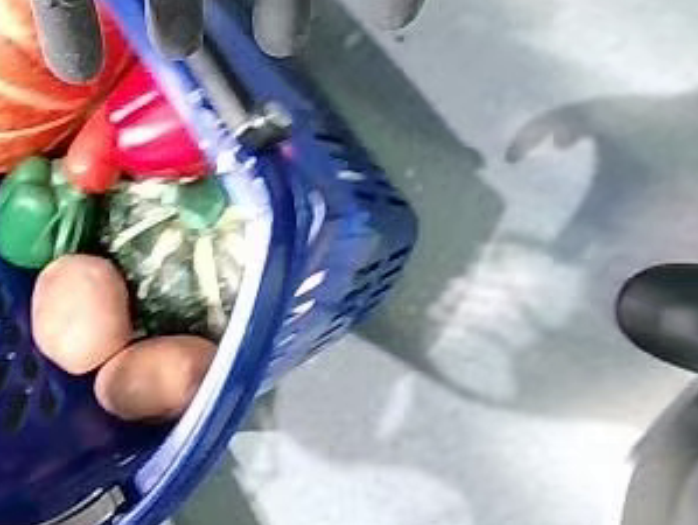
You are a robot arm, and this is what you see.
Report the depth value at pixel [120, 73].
51.5 cm

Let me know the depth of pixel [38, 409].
49.2 cm

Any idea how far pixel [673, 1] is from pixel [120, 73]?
42.6 cm

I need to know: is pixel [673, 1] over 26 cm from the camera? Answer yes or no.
yes

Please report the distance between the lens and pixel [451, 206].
67.6 cm

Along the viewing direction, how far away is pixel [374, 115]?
69.8 cm

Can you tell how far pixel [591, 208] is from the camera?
63.6 cm

